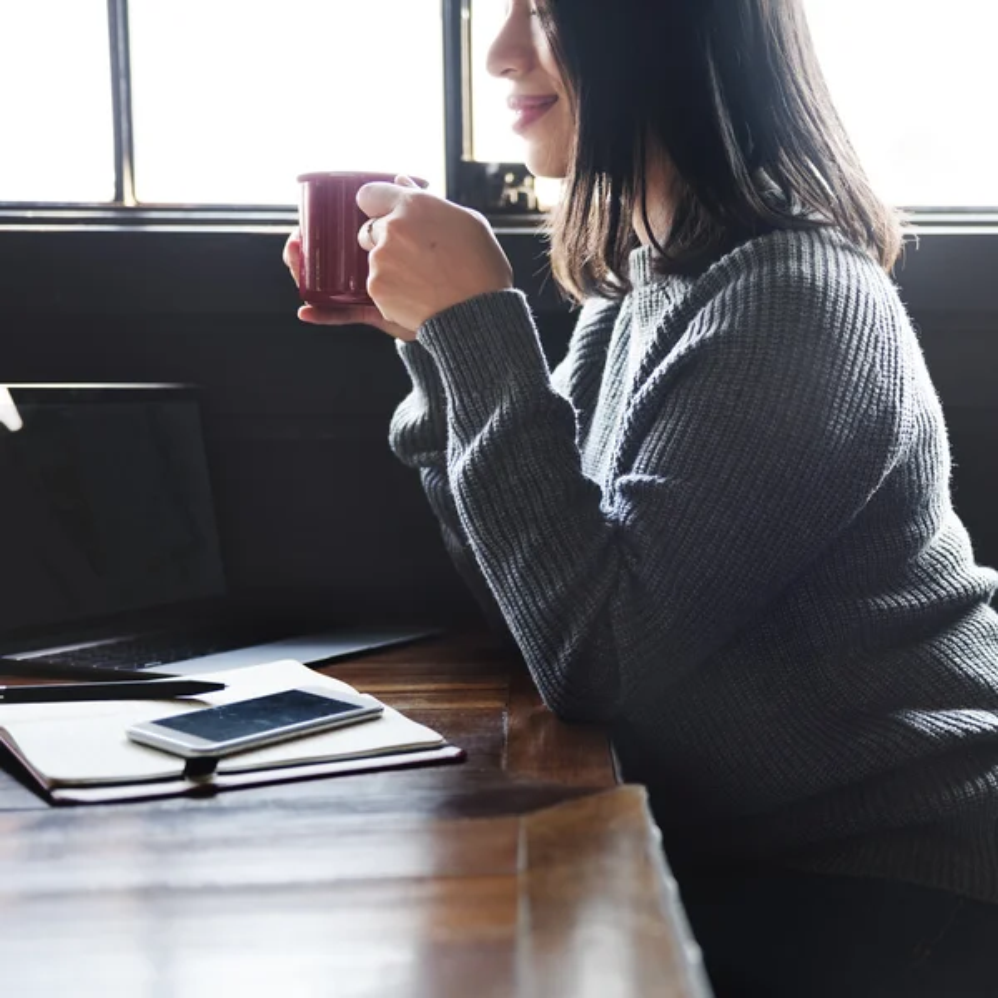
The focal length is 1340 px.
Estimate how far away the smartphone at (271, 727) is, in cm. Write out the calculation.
Edge pixels: (151, 747), (366, 696)
Physical span across the line of sight ≈ 14.6 cm
Span in pixels = sqrt((366 - 151)^2 + (747 - 696)^2) = 221 px
Depth = focal length * physical span / span in pixels = 1340 * 14.6 / 221 = 88.5 cm
